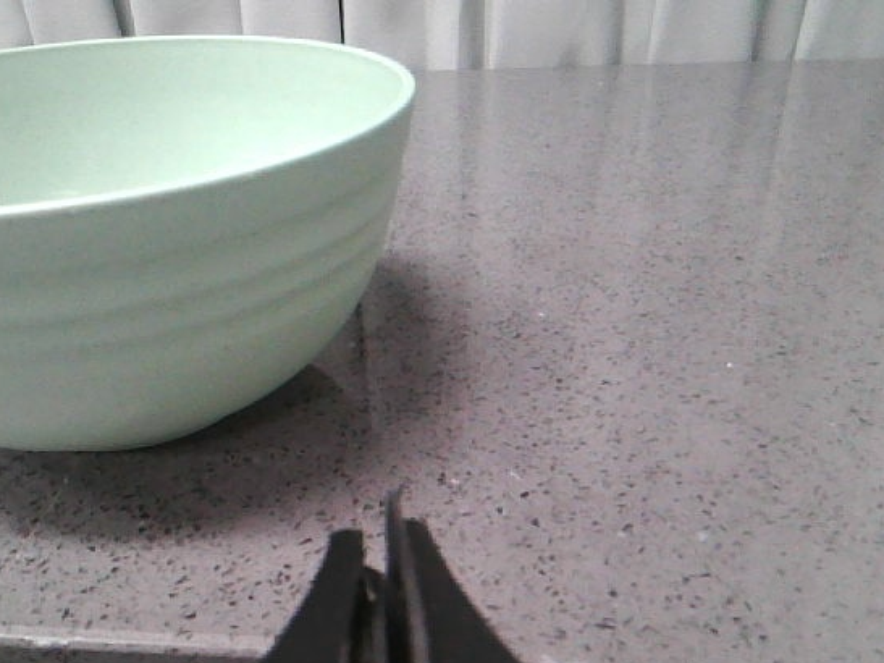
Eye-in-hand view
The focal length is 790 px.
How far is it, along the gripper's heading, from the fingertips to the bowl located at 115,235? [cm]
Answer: About 6.1 cm
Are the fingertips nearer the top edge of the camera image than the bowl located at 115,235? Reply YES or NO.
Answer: NO
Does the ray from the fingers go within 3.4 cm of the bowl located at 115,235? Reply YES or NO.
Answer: NO
